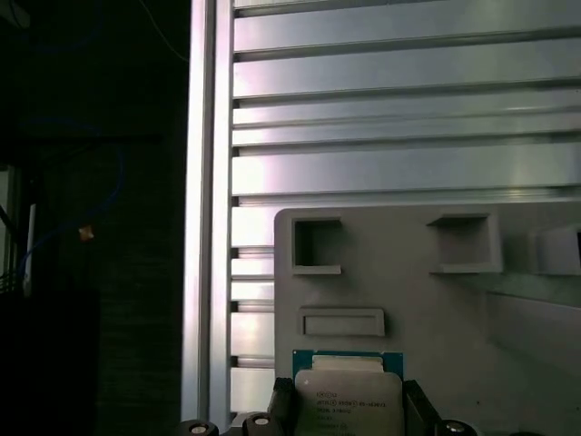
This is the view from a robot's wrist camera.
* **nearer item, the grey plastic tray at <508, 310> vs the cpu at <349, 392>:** cpu
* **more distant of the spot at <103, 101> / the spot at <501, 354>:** spot at <103, 101>
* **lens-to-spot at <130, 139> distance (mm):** 1134
